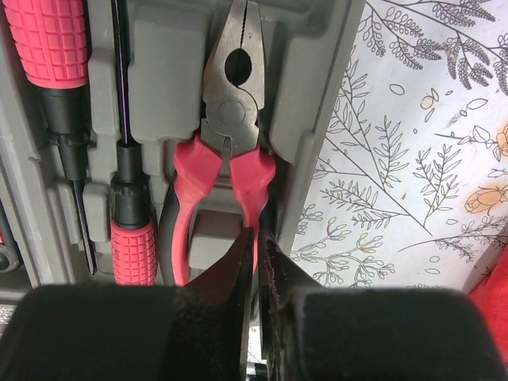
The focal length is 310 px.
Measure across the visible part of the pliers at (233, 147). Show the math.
True size ≈ 3.5 cm
Edge pixels: (192, 138), (272, 156)
Size in the image = √((272 - 192)² + (156 - 138)²) = 82 px
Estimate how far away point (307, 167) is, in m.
0.134
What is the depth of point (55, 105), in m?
0.119
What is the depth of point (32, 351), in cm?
2.9
